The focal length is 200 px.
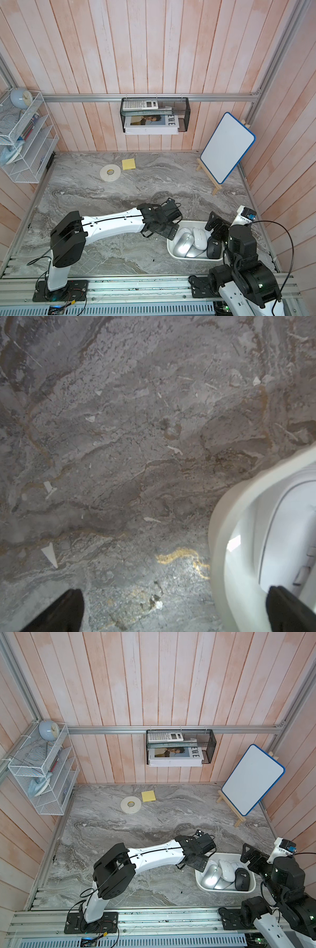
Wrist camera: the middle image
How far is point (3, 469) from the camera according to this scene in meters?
0.157

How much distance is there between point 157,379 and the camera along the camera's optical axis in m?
0.150

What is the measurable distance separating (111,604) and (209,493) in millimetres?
113

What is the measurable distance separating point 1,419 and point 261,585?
226 mm

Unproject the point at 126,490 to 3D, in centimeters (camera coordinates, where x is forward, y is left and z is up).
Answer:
(15.2, 2.3, -1.2)

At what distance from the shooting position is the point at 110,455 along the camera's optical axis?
15.2 cm

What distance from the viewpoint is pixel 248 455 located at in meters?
0.147

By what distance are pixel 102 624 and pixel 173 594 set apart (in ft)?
0.199

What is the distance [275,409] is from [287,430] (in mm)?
18

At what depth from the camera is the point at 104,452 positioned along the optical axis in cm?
15.3

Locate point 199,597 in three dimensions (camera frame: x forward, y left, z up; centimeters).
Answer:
(15.1, -3.4, -9.4)

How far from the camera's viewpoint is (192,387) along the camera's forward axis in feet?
0.487

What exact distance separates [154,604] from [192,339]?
0.633 feet

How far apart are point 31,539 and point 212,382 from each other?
7.00 inches

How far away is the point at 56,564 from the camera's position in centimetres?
15.6

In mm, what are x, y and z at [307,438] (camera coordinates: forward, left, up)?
(145, -118, 26)

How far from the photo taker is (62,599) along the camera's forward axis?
0.280ft

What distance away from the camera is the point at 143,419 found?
0.151 metres
